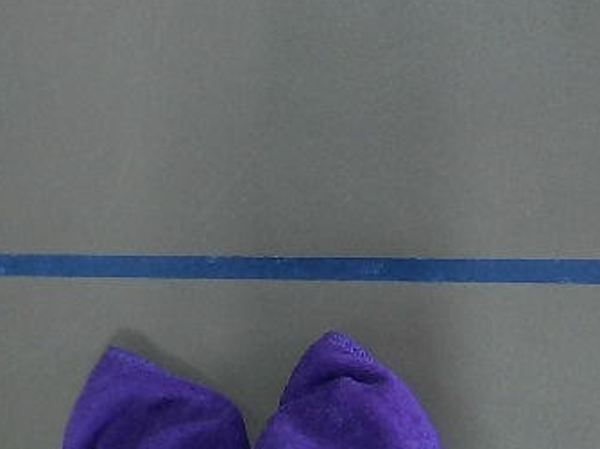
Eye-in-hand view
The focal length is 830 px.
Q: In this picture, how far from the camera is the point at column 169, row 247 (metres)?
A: Around 0.375 metres.
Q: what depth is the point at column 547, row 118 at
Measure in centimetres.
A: Close to 33.6 centimetres.
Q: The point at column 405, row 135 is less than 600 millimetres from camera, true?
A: Yes.
